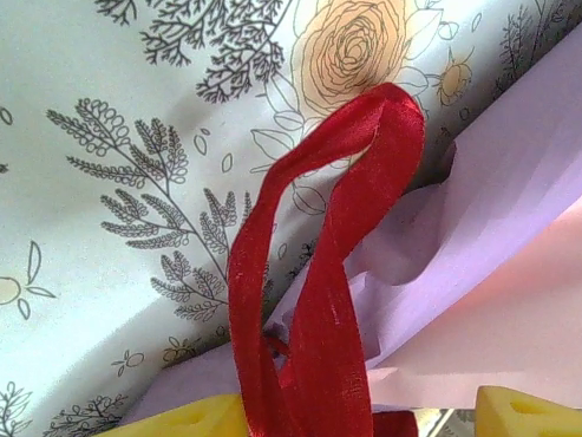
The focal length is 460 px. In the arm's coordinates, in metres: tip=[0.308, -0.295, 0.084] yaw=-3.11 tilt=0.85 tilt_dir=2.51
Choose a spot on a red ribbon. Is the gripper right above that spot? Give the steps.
Red ribbon: pixel (314, 431)
Where the gripper would land: (252, 297)
Offset right in the picture ≈ -0.007 m (measured in the arm's xy plane; from this camera angle, the point appears right of the landing spot)
Offset up in the picture ≈ -0.022 m
Picture right, in the arm's axes = (cos(yaw), sin(yaw)) = (cos(-3.11), sin(-3.11)) = (-1.000, -0.032)
Picture up, in the arm's axes = (-sin(yaw), cos(yaw)) = (0.032, -1.000)
Move = offset right × picture right + offset up × picture up = -0.007 × (-1.000, -0.032) + (-0.022) × (0.032, -1.000) = (0.006, 0.022) m
New position = tip + move = (0.308, -0.295) + (0.006, 0.022) = (0.314, -0.273) m
Length of the move = √(0.006² + 0.022²) = 0.023 m
Lined up (within 0.02 m)? 0.023 ≥ 0.02, so no
